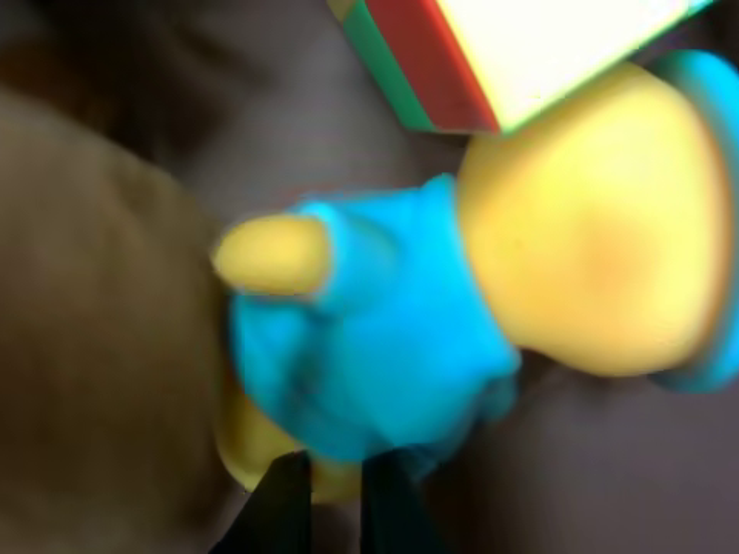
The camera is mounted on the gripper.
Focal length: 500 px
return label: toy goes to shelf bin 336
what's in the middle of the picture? a toy figure in blue clothes
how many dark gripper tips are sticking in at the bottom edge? two
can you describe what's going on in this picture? it's a blurry close-up of a toy figure with yellow skin and bright blue clothes, lying sideways on a greyish surface. a blocky thing with a pale face and red and green sides is at the top, and a big brown rounded shape is on the left. dark gripper tips poke in from the bottom.
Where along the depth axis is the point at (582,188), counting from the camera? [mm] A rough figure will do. It's 72 millimeters away.
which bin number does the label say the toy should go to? the label says it goes to bin 336.
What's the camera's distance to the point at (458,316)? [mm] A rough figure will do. Estimated at 82 millimeters.
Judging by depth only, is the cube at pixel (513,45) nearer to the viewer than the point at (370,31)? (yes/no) Yes
